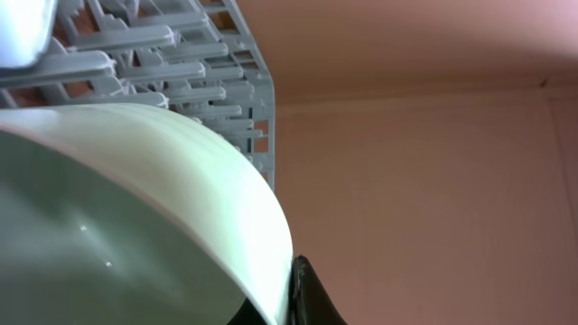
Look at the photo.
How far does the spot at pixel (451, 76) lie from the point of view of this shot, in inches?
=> 22.9
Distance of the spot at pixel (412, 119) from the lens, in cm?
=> 64.6
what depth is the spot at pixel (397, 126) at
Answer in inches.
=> 25.5
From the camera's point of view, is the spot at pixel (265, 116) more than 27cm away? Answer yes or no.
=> Yes.
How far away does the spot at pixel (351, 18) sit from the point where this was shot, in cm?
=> 39.9
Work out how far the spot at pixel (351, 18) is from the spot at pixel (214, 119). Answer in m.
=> 0.237
